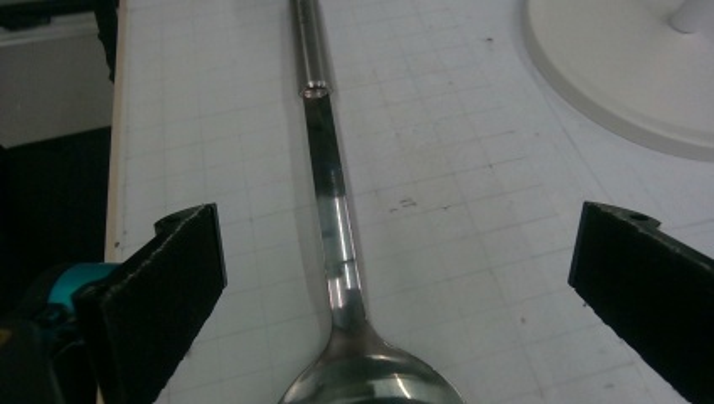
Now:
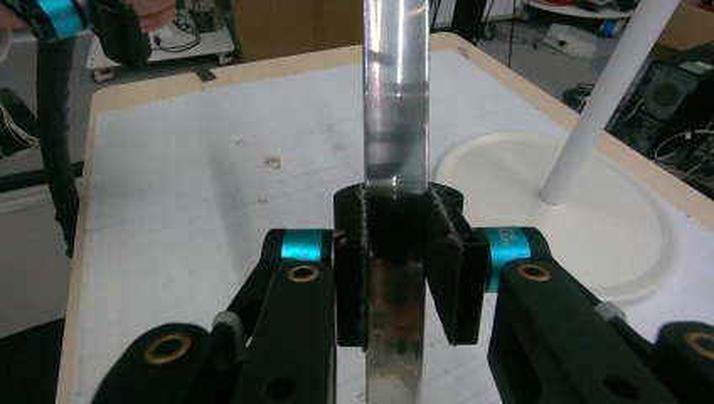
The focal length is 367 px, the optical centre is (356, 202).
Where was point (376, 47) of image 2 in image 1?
moved
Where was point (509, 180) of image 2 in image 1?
out of view
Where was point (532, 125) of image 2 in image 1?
out of view
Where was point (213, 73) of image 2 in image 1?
out of view
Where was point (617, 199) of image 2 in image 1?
out of view
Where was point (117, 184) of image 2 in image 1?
out of view
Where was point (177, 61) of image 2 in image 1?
out of view
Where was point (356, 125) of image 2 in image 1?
out of view
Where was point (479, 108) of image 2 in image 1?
out of view
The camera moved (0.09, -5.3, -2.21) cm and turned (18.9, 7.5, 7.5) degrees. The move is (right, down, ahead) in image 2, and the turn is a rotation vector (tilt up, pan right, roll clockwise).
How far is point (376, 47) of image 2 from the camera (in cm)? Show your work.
In image 1: it moved, so can't triangulate
Depth by eye ≈ 7.9 cm
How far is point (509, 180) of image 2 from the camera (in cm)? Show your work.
In image 1: out of view, so can't triangulate
Depth by eye ≈ 34.6 cm
